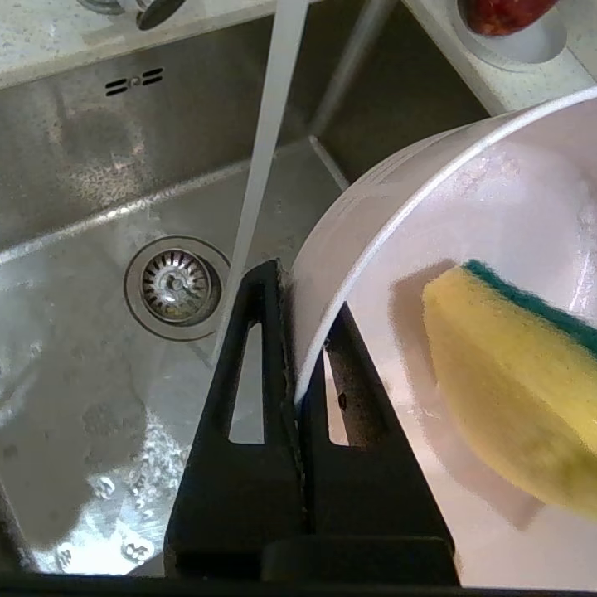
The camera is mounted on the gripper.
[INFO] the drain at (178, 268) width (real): 10.0 cm
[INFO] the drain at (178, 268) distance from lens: 57.0 cm
